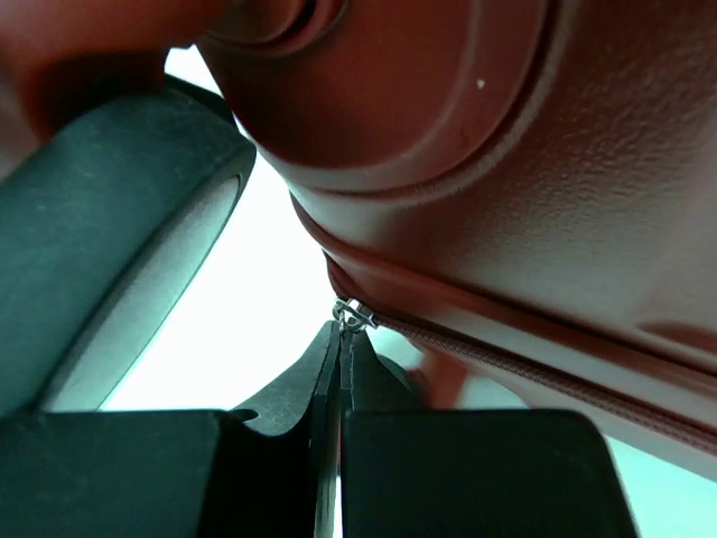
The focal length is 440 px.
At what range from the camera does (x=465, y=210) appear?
0.088 meters

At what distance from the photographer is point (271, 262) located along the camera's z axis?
0.306 metres

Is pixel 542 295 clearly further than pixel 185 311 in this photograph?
No

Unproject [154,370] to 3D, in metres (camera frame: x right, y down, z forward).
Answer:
(-0.141, 0.067, 0.301)

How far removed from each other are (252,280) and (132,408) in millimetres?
116

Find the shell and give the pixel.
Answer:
[504,168]

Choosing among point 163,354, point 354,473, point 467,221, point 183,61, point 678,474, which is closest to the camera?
point 354,473

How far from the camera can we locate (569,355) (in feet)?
0.357

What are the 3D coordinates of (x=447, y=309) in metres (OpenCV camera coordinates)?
(0.023, 0.010, 0.120)

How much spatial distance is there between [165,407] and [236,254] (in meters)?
0.113

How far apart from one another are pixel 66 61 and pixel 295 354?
0.710 feet

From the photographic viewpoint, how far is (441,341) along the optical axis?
0.137 metres

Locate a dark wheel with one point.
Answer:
(111,224)

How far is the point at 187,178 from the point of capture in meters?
0.073

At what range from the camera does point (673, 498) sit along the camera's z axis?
0.174 meters

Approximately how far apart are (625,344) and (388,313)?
68 mm

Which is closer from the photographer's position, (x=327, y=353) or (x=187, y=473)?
(x=187, y=473)

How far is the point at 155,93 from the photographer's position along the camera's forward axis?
7.8 cm

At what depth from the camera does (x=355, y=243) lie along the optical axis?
0.122m
